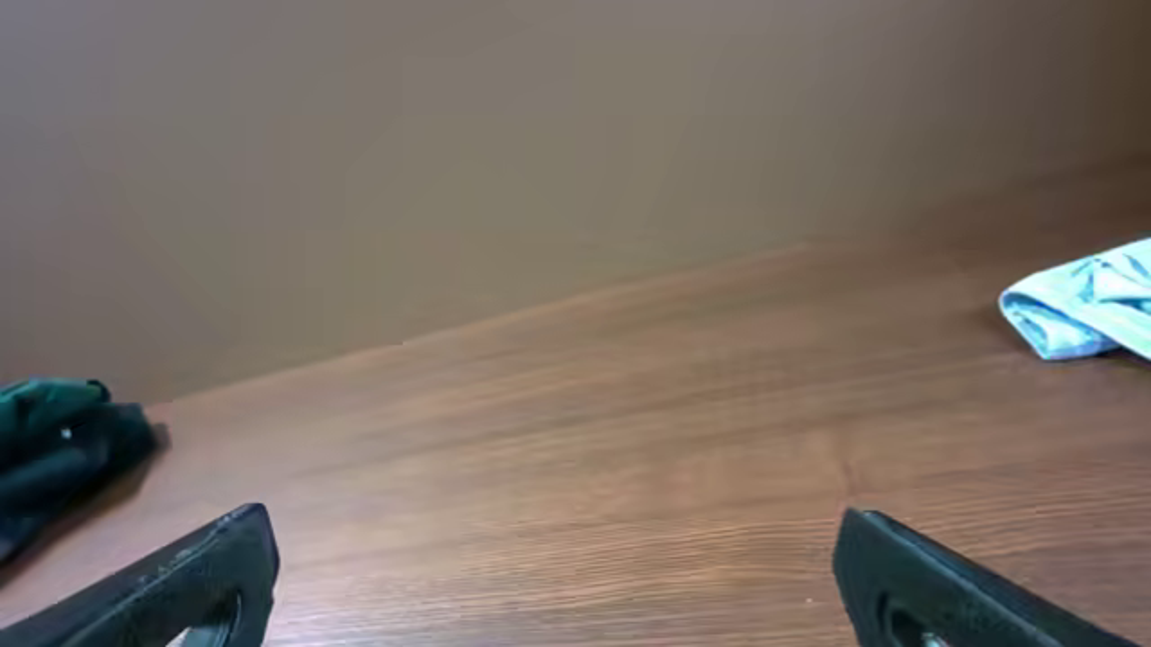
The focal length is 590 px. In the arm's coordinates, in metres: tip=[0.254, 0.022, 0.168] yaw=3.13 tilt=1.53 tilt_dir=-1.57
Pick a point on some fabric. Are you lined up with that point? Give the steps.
Fabric: at (1076, 308)
Going straight down, the gripper lands: below the image
Error right in the image ≈ 0.254 m
Error up in the image ≈ 0.232 m
Image right, in the arm's axes = (cos(yaw), sin(yaw)) = (cos(3.13), sin(3.13)) = (-1.000, 0.012)
Image up, in the arm's axes = (-sin(yaw), cos(yaw)) = (-0.012, -1.000)
Move = error right × image right + error up × image up = 0.254 × (-1.000, 0.012) + 0.232 × (-0.012, -1.000) = (-0.257, -0.229) m
Goal = tip + move = (0.254, 0.022) + (-0.257, -0.229) = (-0.003, -0.207) m
Distance to move = √((-0.257)² + (-0.229)²) = 0.344 m
Lined up (within 0.02 m)? 0.344 ≥ 0.02, so no
